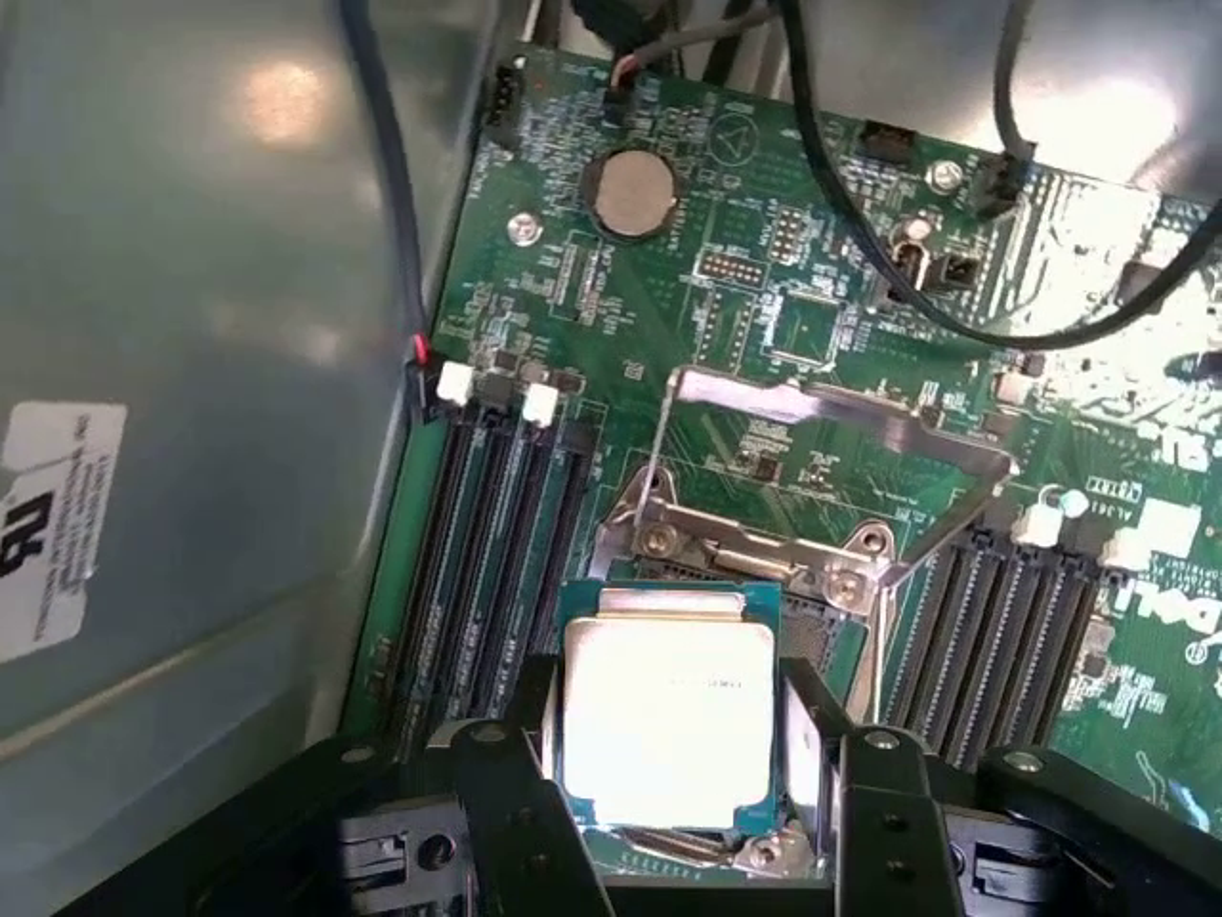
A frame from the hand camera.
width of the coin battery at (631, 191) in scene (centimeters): 2.3
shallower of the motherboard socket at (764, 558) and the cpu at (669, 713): cpu
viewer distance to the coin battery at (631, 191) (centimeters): 17.9
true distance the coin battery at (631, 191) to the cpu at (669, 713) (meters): 0.118
